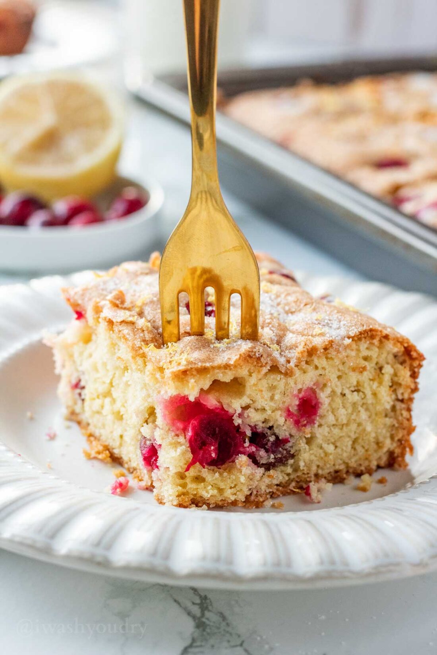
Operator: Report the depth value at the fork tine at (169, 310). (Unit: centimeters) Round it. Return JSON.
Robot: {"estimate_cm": 29}
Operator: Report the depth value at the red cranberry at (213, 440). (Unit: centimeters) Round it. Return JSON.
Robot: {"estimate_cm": 28}
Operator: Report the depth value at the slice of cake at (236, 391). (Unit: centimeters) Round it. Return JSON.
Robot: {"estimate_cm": 28}
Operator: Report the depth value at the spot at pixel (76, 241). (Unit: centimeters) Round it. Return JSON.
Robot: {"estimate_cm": 42}
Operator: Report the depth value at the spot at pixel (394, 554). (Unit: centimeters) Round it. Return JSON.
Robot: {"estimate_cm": 24}
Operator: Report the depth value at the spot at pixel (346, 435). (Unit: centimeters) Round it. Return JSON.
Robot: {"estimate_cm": 30}
